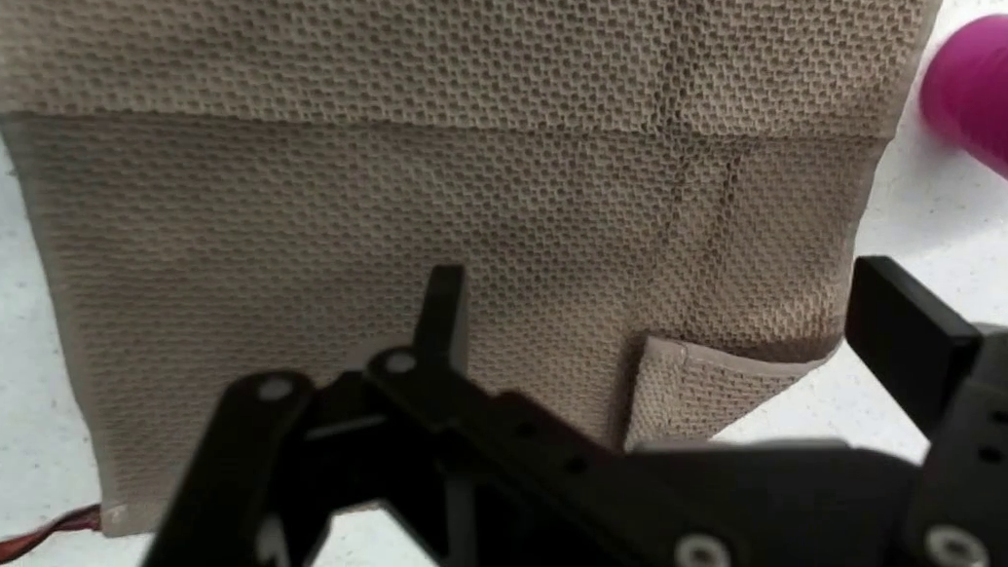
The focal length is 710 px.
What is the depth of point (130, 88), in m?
0.227
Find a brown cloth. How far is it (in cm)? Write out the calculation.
Position in the image: (541, 73)
Opposite edges: (26, 200), (864, 200)
Size in pixels = 864 - 26 = 838 px
Actual size ≈ 33.5 cm
Distance = focal length × actual size / size in pixels = 710 × 33.5 / 838 = 28.4 cm
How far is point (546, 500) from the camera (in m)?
0.080
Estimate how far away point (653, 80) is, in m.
0.274
